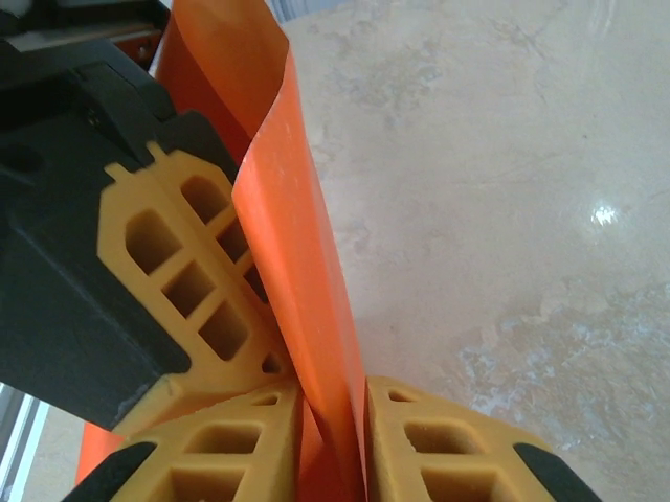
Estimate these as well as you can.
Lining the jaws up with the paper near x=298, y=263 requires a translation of 7 millimetres left and 35 millimetres up.
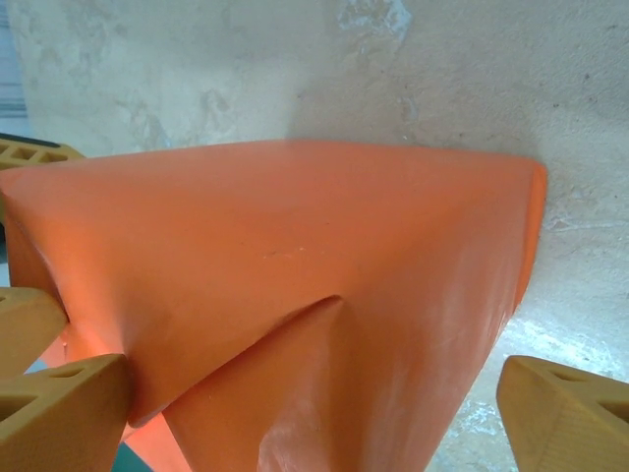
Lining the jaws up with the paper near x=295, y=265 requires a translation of 4 millimetres left and 36 millimetres up.
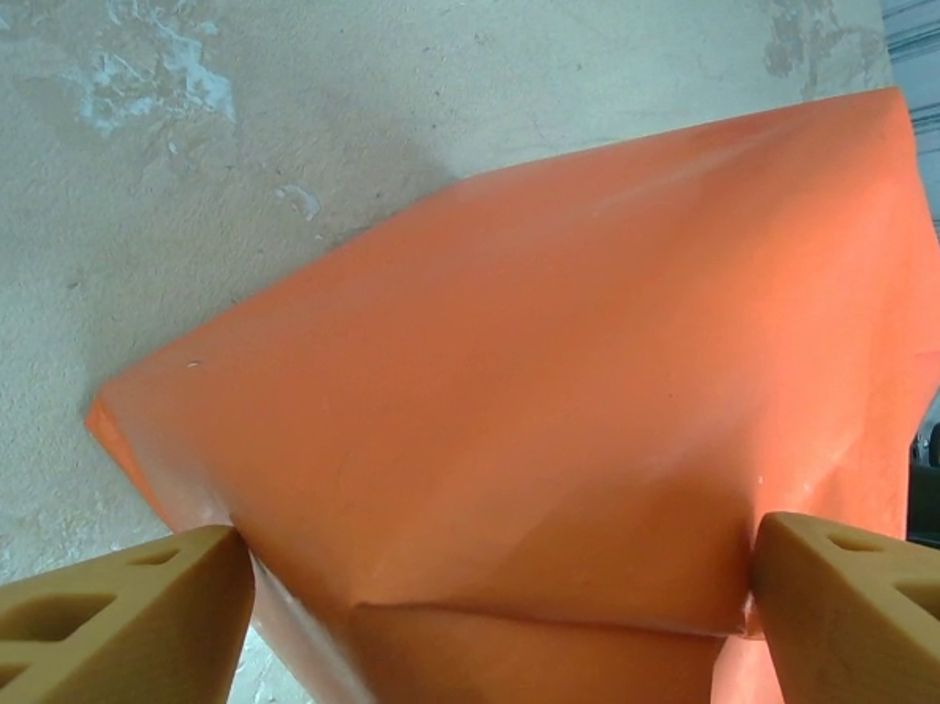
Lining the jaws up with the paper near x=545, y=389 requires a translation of 7 millimetres right and 26 millimetres up.
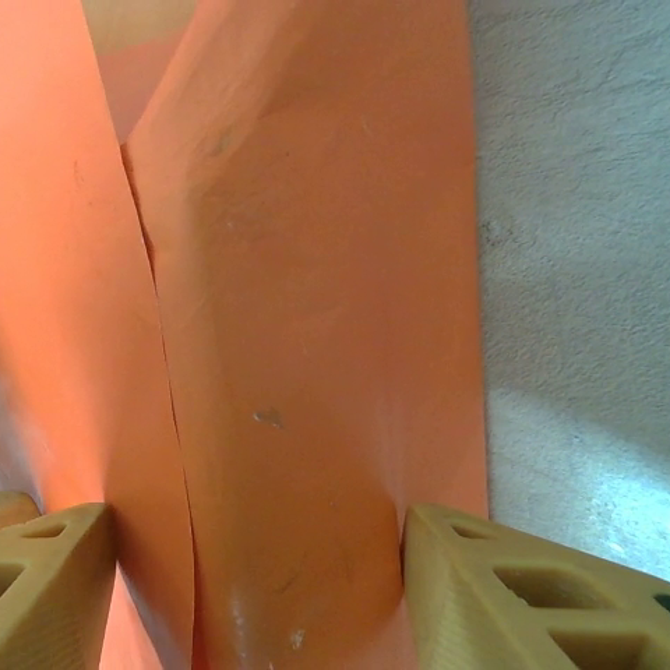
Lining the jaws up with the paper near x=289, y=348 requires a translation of 4 millimetres right and 36 millimetres up.
